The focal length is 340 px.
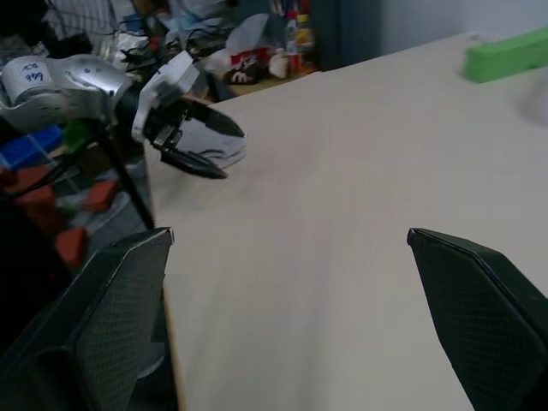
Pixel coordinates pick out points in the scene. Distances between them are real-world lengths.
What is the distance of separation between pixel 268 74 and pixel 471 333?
0.93 metres

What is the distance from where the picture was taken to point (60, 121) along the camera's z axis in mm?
348

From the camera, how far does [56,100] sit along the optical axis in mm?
330

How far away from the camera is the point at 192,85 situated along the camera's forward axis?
320 millimetres

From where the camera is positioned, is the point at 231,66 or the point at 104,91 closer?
the point at 104,91

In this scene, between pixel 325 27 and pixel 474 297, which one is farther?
pixel 325 27

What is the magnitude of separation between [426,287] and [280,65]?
88.8 cm

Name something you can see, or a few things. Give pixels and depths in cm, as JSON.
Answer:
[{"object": "light grey knit sock", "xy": [224, 155], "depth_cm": 48.1}]

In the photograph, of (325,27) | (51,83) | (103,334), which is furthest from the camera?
(325,27)

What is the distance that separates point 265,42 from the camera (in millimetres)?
912

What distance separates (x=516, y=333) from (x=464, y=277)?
0.02 metres

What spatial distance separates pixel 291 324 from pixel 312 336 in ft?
0.06

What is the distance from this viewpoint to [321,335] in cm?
25.7

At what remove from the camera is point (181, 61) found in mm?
314

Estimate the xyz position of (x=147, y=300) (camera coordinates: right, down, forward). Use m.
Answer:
(-0.031, 0.024, 0.082)

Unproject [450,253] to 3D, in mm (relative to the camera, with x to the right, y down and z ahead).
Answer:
(43, 12, 80)

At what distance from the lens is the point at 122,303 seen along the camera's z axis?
69 millimetres

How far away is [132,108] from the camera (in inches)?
13.88
